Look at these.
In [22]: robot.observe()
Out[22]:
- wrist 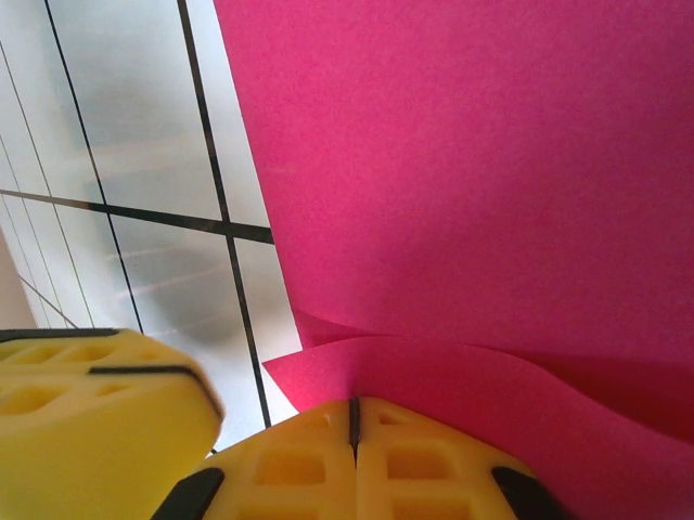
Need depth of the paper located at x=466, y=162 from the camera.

Looks like 5.9 centimeters.

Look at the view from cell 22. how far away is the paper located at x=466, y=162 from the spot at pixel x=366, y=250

It's about 2.5 centimeters.

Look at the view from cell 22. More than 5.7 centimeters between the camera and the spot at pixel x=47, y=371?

yep

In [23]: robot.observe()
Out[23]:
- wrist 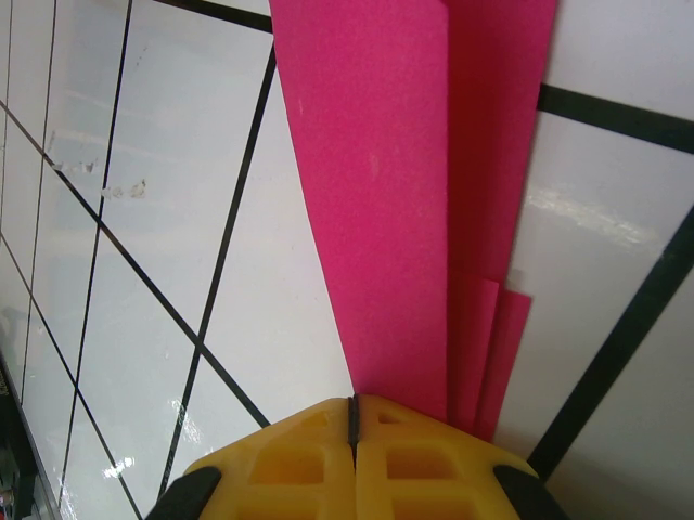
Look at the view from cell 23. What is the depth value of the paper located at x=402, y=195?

The depth is 8.2 centimeters.

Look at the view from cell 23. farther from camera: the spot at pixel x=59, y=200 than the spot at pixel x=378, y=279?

yep

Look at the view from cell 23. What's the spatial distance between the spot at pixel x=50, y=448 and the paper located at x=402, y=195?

Approximately 31.7 centimeters.

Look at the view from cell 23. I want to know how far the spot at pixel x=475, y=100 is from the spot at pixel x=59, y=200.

Roughly 25.0 centimeters in a straight line.

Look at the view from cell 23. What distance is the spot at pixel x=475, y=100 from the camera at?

About 7.3 centimeters.

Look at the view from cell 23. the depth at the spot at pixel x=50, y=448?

Estimated at 28.1 centimeters.

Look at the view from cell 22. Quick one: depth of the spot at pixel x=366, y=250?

It's roughly 7.7 centimeters from the lens.

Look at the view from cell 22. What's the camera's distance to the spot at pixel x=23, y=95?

It's roughly 22.3 centimeters from the lens.

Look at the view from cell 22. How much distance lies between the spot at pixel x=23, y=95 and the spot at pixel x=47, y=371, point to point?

roughly 20.6 centimeters

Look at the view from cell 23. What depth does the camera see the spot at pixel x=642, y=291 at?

Roughly 6.1 centimeters from the viewpoint.

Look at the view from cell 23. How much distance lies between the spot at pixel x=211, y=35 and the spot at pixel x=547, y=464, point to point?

The distance is about 14.3 centimeters.

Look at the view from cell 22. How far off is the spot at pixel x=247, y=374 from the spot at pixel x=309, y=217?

My estimate is 6.7 centimeters.

